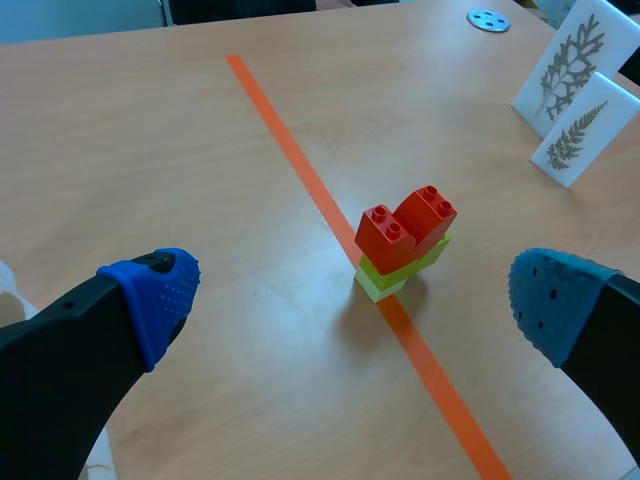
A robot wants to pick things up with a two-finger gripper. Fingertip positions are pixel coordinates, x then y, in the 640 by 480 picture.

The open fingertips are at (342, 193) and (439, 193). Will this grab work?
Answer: No

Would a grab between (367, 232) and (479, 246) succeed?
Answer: No

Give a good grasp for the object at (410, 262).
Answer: [[382, 200], [430, 268]]

